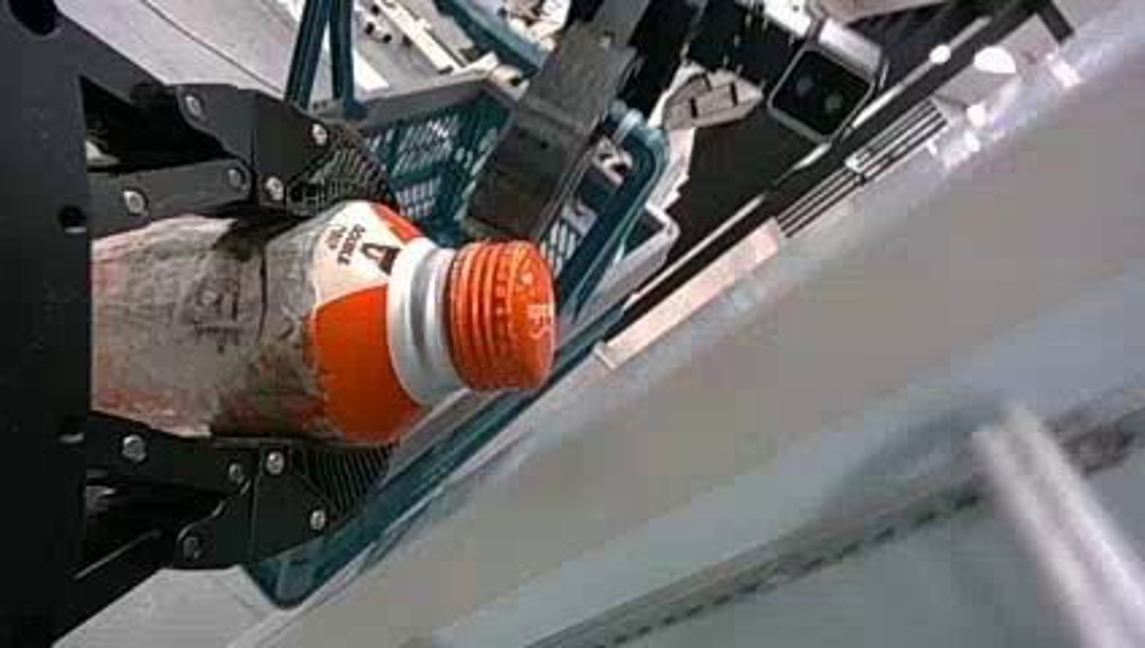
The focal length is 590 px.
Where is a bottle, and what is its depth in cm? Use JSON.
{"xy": [301, 328], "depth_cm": 13.2}
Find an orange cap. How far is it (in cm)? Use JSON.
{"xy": [503, 306], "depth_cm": 13.1}
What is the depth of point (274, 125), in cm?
13.3
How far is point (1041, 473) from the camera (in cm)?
13.2
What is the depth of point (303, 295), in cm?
13.3
